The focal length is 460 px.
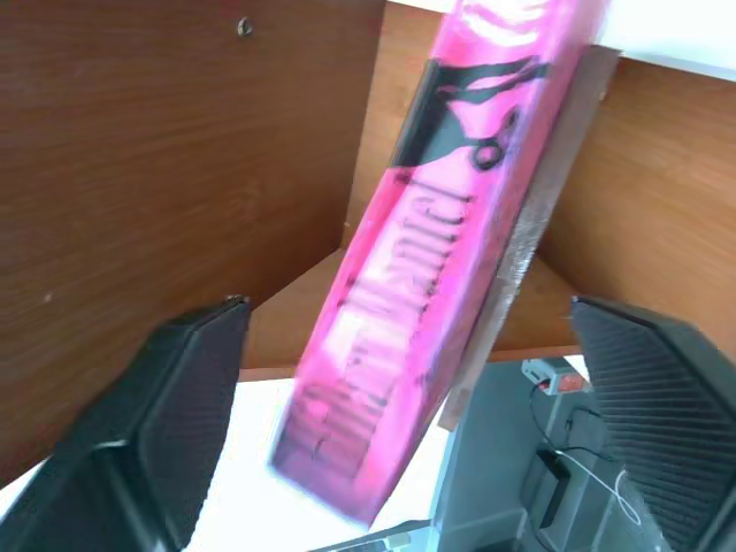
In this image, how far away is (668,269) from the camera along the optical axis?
1.020 feet

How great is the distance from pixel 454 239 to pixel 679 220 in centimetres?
28.2

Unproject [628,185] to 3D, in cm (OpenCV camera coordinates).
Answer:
(19.2, -6.8, 33.3)

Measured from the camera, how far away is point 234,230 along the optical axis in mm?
245

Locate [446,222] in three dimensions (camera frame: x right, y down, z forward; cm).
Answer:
(1.7, -1.2, 9.7)

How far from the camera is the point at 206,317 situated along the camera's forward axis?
0.081m

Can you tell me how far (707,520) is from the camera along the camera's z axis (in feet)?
0.216

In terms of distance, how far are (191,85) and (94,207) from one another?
6.3 centimetres

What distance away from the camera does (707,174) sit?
28.3cm

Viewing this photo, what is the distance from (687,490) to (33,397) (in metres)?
0.196

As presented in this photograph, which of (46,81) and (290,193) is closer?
(46,81)

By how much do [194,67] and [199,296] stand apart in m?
0.109

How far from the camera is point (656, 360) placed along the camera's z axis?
0.074 m

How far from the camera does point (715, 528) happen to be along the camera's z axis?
0.066 meters

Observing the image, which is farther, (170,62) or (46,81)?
(170,62)

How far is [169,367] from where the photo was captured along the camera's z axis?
0.068 meters

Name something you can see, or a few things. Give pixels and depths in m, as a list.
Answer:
- pink book (443, 230): 0.097 m
- wooden bookshelf (174, 174): 0.191 m

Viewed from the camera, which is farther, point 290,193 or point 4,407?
point 290,193
